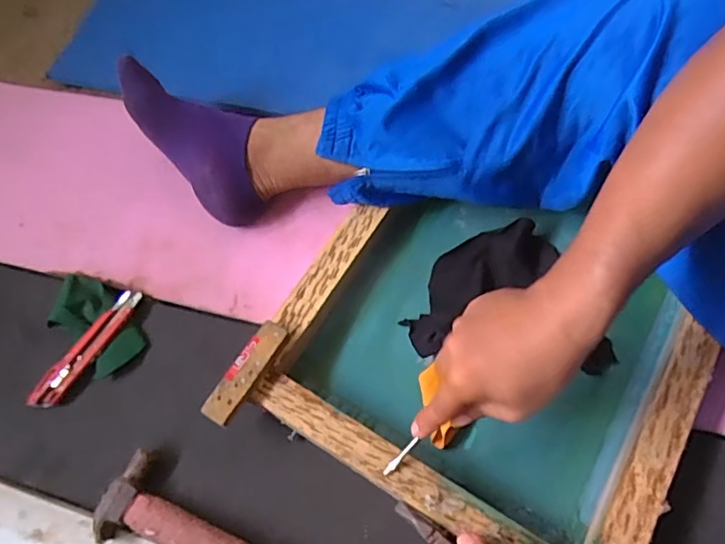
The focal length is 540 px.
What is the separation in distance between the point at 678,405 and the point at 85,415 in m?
0.564

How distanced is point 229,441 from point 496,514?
25.0 cm

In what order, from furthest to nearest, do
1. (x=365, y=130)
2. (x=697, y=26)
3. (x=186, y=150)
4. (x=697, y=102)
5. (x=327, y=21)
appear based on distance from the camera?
(x=327, y=21) > (x=186, y=150) > (x=365, y=130) > (x=697, y=26) > (x=697, y=102)

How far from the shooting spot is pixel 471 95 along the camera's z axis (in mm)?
513

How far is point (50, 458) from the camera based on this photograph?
53.1 cm

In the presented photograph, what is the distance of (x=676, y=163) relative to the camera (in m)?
0.350

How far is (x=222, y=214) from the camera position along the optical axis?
62.4cm

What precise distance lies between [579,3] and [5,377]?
0.668m

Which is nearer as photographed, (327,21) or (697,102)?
(697,102)

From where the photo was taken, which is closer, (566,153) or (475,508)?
(475,508)

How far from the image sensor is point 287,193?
0.633 m

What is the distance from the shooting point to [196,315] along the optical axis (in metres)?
0.601

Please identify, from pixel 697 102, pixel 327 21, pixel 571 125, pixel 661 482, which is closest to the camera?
pixel 697 102

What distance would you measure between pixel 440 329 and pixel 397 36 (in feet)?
1.758

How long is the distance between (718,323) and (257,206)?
1.585ft

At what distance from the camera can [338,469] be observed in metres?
0.513

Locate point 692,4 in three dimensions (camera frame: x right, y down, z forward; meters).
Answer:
(0.246, -0.199, 0.404)

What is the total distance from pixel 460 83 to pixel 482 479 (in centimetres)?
36.7

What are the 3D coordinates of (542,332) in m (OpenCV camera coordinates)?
(0.126, 0.042, 0.380)

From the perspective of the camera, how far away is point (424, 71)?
0.522 m

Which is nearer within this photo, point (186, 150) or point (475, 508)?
point (475, 508)

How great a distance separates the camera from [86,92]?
2.482ft

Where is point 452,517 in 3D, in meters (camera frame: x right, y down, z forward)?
(0.075, 0.203, 0.450)
